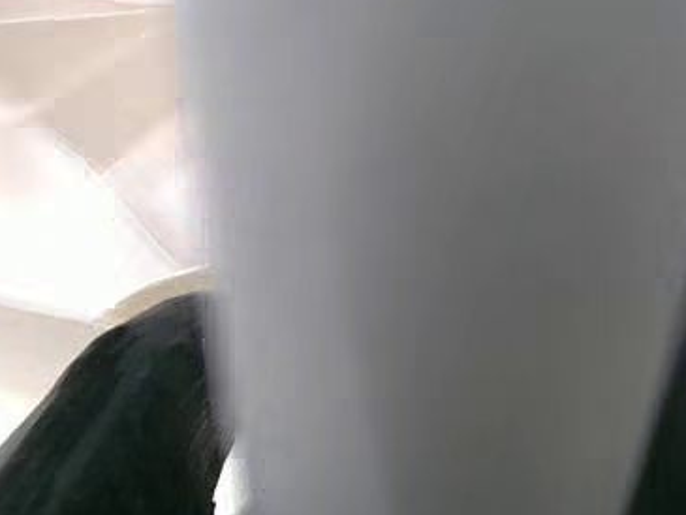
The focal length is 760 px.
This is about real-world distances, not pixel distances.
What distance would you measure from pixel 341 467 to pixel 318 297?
0.016 m

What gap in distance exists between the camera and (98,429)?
0.218 ft

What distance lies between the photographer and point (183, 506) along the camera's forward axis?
7.2 centimetres

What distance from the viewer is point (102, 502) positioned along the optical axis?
0.209ft

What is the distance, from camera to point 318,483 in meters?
0.068

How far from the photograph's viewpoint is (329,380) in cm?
6.2

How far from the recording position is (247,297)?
67 mm

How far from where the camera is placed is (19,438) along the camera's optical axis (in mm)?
67

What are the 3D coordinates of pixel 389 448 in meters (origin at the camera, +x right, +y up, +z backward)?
(0.004, -0.015, -0.061)

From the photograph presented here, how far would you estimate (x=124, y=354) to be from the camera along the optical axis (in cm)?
7.2

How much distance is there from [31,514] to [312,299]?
1.05 inches

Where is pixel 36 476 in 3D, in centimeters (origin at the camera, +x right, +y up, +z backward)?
(-2.4, -1.7, -6.3)

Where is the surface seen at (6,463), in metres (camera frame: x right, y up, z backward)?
(-0.027, -0.017, -0.065)

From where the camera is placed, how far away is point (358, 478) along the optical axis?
6.5cm
